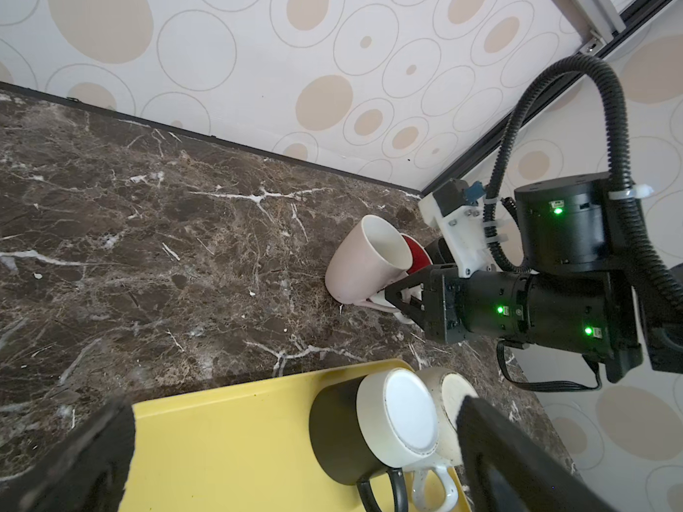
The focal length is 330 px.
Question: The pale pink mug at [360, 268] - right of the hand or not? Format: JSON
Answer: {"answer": true}

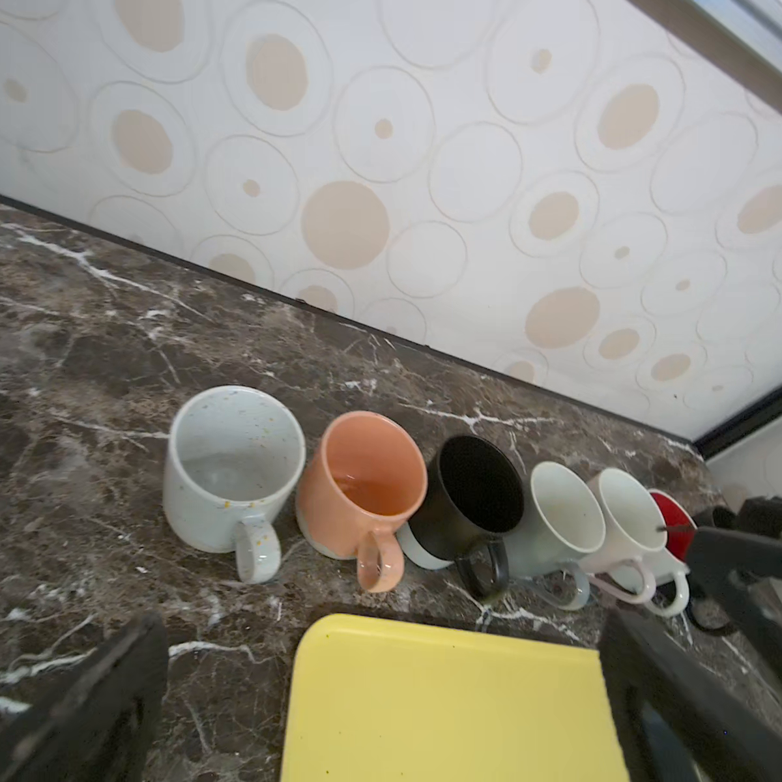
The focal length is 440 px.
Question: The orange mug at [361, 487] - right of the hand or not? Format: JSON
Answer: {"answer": false}

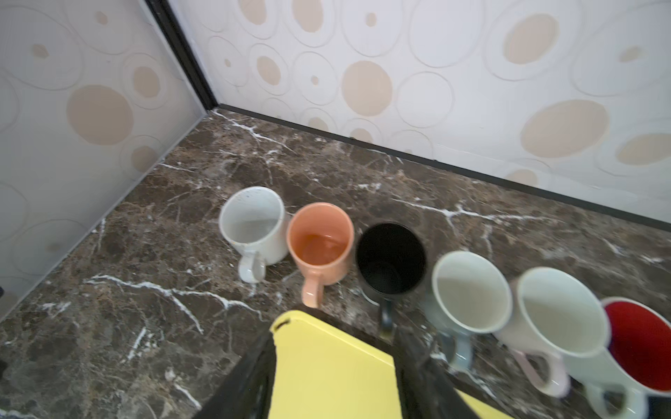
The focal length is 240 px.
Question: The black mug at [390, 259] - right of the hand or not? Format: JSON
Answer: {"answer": true}

